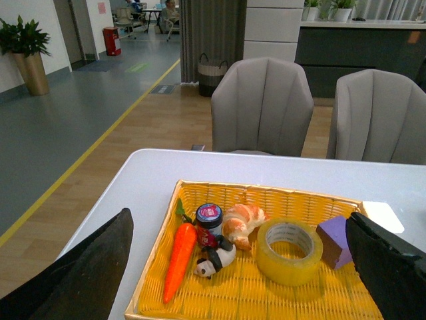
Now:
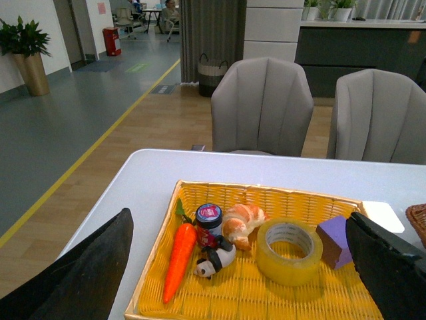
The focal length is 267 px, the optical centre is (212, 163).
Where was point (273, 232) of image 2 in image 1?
[273, 232]
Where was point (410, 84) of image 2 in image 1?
[410, 84]
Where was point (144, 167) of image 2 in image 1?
[144, 167]
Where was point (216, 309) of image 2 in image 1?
[216, 308]
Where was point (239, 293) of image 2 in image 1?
[240, 293]
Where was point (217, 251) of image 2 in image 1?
[218, 251]
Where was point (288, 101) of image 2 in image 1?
[288, 101]
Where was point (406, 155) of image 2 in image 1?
[406, 155]
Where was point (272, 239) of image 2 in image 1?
[272, 238]
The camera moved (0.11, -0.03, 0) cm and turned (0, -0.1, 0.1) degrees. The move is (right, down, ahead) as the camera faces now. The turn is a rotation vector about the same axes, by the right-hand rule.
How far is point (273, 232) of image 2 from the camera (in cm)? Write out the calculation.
Same point in image 1: (273, 232)
Lens distortion: small
Corrected for the turn = (273, 232) rotated by (0, 0.1, -0.1) degrees = (274, 232)
Disparity in x = 274 - 273 = 1 px, too small to triangulate
Estimated depth ≈ 47.9 cm
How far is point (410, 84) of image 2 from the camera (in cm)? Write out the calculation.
Same point in image 1: (410, 84)
Lens distortion: small
Corrected for the turn = (410, 84) rotated by (0, 0.1, -0.1) degrees = (411, 84)
Disparity in x = 411 - 410 = 1 px, too small to triangulate
Estimated depth ≈ 100.8 cm
